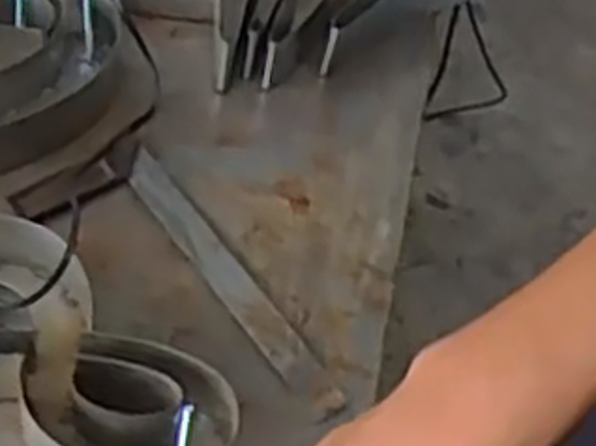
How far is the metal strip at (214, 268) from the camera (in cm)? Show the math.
Edge pixels: (134, 162), (311, 384)
Actual span ≈ 19.6 cm
Span in pixels = √((311 - 134)² + (384 - 162)²) = 284 px
Focal length ≈ 1190 px
Distance = focal length · actual span / span in pixels = 1190 · 19.6 / 284 = 82.1 cm
